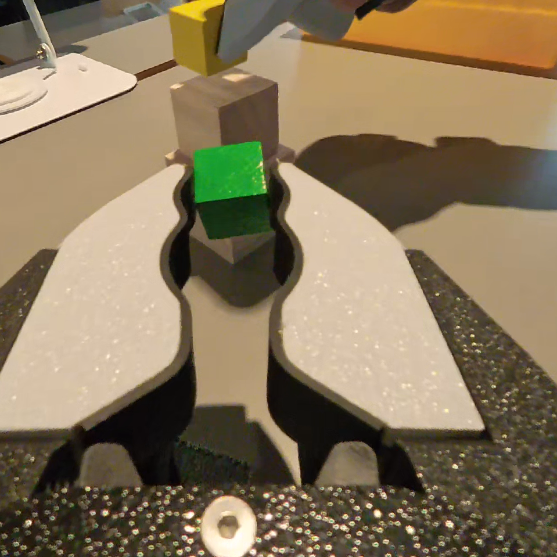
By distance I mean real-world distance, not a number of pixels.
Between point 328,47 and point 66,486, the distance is 523mm.
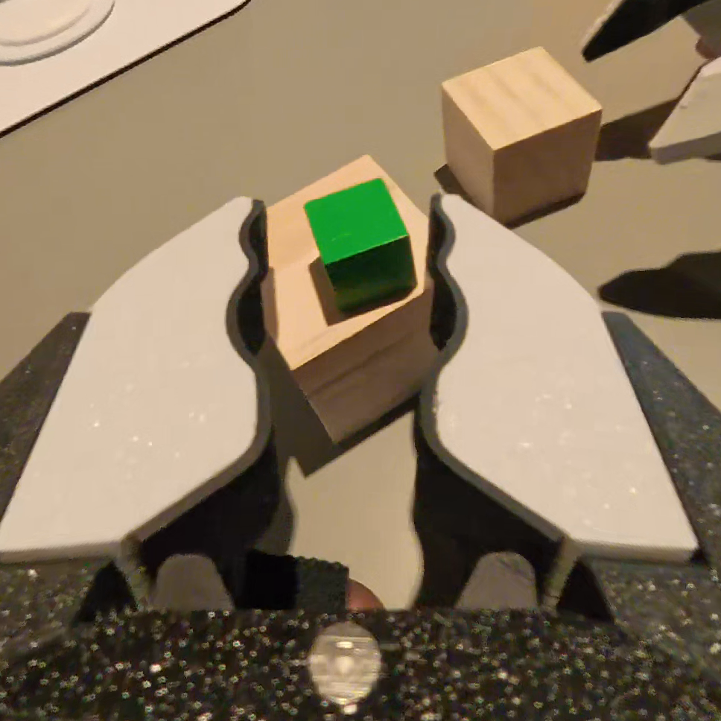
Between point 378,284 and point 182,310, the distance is 56mm.
